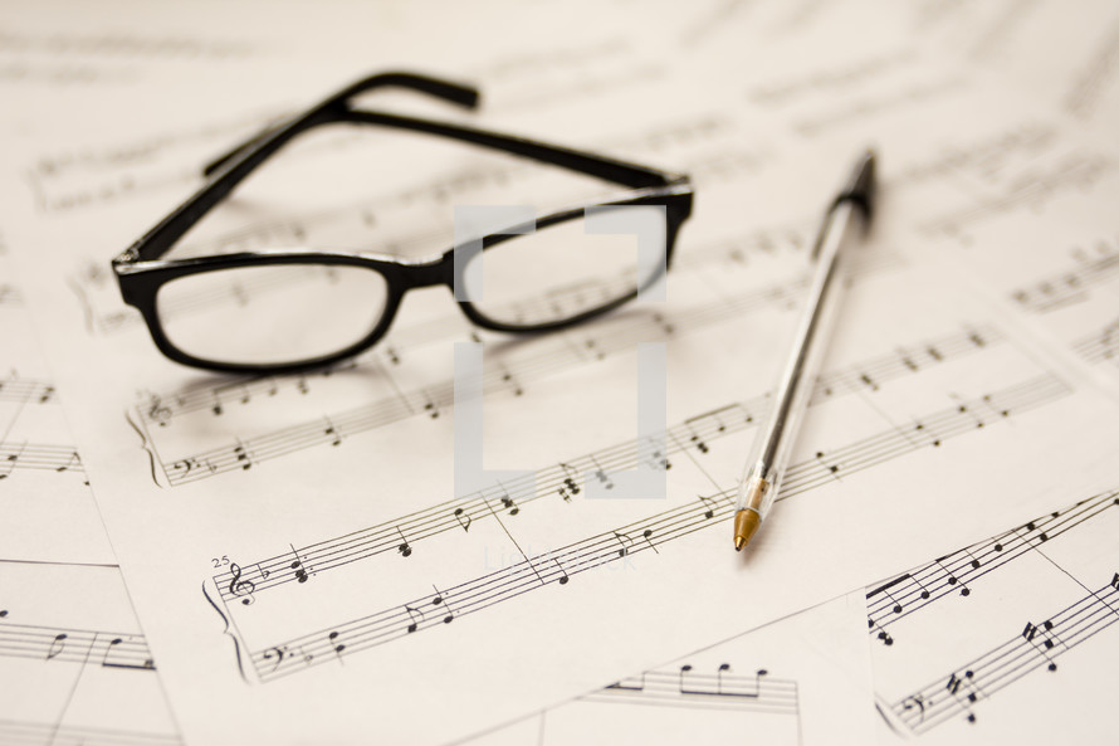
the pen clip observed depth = 31.5 centimetres.
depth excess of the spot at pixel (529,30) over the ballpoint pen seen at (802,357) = 14.9 centimetres.
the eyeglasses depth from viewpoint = 29.8 centimetres.
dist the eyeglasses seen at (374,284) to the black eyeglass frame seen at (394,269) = 3.1 centimetres.
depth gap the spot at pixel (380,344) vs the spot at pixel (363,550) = 4.6 centimetres.
